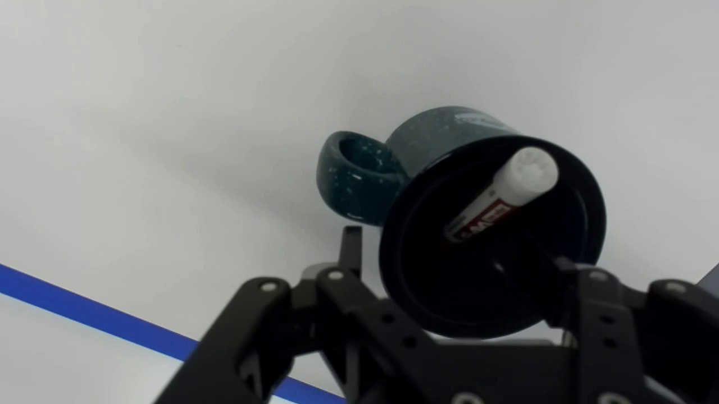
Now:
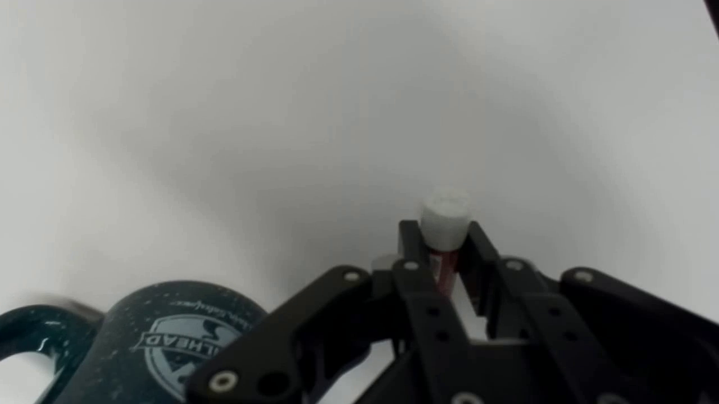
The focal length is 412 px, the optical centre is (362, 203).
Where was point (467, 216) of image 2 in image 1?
moved
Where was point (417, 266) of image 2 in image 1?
on the gripper
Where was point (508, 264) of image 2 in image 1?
on the gripper
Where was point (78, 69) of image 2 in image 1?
out of view
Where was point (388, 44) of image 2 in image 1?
out of view
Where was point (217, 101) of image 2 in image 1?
out of view
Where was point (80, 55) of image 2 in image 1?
out of view
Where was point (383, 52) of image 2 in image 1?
out of view
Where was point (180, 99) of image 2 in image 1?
out of view
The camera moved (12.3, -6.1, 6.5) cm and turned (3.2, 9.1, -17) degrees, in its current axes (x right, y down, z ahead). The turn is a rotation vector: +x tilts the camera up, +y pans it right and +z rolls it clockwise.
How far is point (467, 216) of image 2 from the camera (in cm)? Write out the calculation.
Match in image 1: it moved, so can't triangulate
Estimated depth ≈ 15.3 cm
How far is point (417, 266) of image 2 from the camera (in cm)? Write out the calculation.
Match in image 1: it moves with the camera, so can't triangulate
Estimated depth ≈ 12.6 cm
